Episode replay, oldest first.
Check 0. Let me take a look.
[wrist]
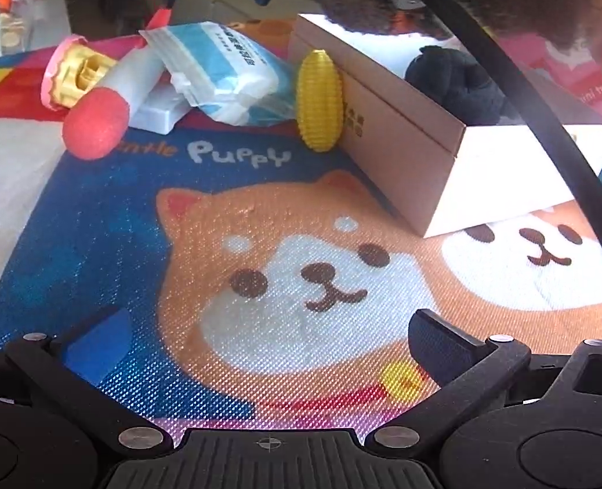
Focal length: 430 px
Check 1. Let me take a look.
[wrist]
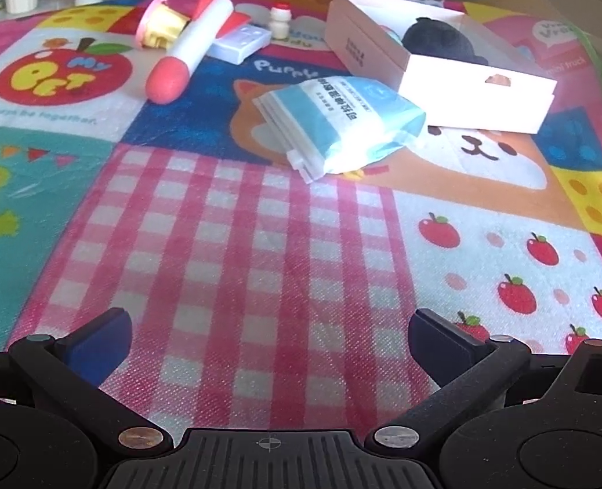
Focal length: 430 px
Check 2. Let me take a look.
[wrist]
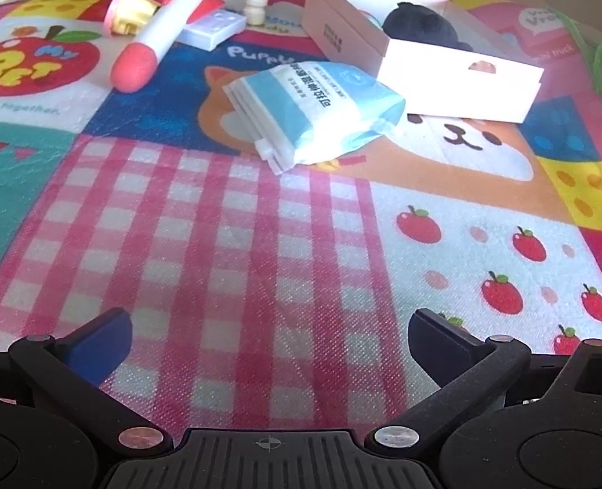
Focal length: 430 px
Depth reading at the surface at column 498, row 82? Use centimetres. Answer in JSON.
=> {"answer_cm": 36.5}
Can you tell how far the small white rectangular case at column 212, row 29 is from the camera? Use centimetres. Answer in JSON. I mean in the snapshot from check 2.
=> {"answer_cm": 36.8}
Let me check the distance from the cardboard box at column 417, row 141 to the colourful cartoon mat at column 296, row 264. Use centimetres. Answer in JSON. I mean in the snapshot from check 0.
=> {"answer_cm": 9.1}
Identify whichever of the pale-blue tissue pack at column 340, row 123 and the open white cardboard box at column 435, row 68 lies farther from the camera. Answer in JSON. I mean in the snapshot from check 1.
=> {"answer": "open white cardboard box"}
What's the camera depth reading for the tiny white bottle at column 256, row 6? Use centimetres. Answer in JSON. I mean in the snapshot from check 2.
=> {"answer_cm": 42.8}
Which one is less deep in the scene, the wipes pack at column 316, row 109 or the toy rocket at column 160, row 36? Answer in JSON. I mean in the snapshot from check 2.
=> {"answer": "wipes pack"}
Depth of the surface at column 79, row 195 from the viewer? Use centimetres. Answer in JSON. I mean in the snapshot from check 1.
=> {"answer_cm": 23.2}
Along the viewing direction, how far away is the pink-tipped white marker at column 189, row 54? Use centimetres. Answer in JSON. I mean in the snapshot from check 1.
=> {"answer_cm": 32.7}
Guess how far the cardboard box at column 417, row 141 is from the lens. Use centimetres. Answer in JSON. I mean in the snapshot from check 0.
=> {"answer_cm": 21.8}
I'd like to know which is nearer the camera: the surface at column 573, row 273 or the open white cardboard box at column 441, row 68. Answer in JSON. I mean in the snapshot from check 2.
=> {"answer": "surface at column 573, row 273"}
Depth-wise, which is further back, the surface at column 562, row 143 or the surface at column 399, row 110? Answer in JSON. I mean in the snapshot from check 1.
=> {"answer": "surface at column 562, row 143"}
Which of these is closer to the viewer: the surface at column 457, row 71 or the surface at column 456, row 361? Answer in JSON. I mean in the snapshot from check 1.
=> {"answer": "surface at column 456, row 361"}
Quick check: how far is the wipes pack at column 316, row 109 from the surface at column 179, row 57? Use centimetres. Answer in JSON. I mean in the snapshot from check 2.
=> {"answer_cm": 17.3}
